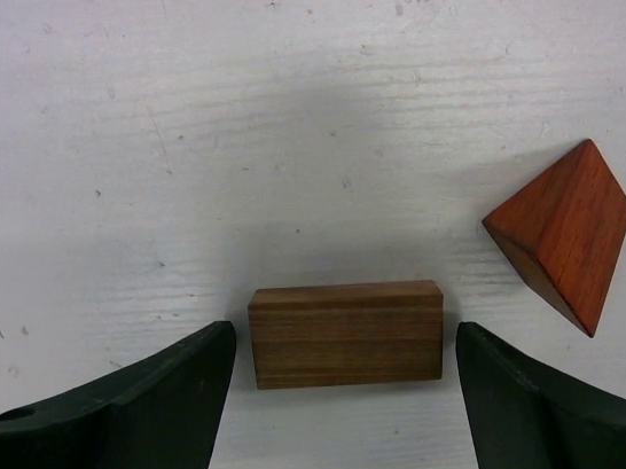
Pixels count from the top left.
Suppose the photo is turned upside down. Does the reddish-brown wedge block seen at (x=561, y=229) end up nearer the bottom than the light brown rectangular wood block seen at (x=342, y=333)?
A. yes
B. no
A. yes

Someone sharing the camera's viewpoint is told to glance toward the reddish-brown wedge block seen at (x=561, y=229). With 12 o'clock straight ahead, should they glance nearer 3 o'clock or 9 o'clock?
A. 3 o'clock
B. 9 o'clock
A. 3 o'clock

To shove the reddish-brown wedge block seen at (x=561, y=229) toward the middle of the image, which side of it do you press on, left or right?
A. right
B. left
A. right

